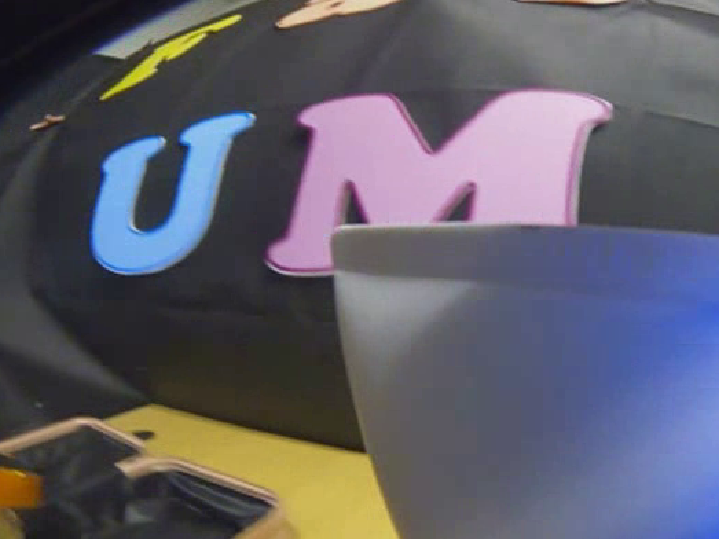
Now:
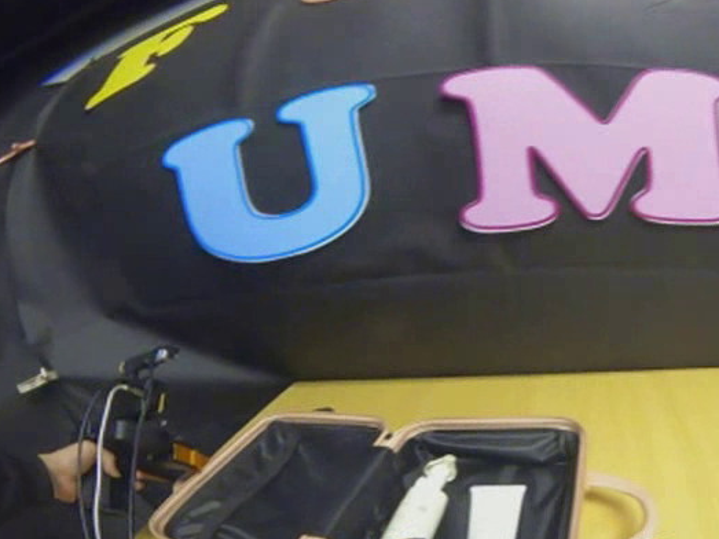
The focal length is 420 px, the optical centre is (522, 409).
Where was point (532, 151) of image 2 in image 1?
[348, 185]
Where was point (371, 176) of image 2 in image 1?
[217, 204]
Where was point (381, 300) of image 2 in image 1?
[204, 335]
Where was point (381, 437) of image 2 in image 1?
[126, 460]
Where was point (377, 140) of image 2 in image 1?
[234, 168]
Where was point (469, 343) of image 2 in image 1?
[265, 398]
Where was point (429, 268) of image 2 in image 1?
[240, 308]
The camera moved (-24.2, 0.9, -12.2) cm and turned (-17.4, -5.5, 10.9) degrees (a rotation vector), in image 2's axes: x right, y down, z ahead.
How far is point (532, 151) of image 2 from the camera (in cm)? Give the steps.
Match in image 1: (348, 185)
Lens distortion: too large to triangulate
Depth by eye ≈ 41.3 cm
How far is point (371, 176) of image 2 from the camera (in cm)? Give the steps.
Match in image 1: (217, 204)
Lens distortion: too large to triangulate
Depth by eye ≈ 43.3 cm
